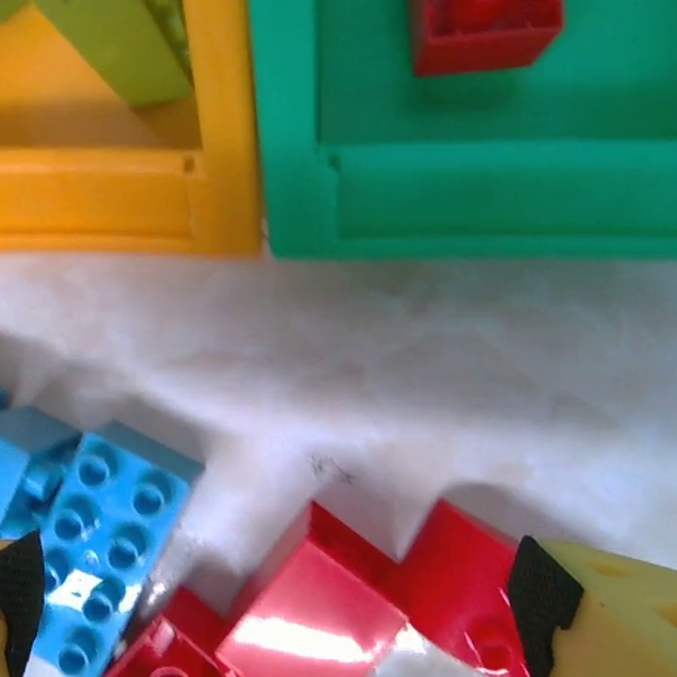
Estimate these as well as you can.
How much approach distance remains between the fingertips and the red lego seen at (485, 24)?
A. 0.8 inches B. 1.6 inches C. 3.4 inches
C.

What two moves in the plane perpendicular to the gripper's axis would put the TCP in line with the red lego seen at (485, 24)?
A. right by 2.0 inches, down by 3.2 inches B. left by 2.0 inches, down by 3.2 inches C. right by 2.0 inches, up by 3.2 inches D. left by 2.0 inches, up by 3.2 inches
C.

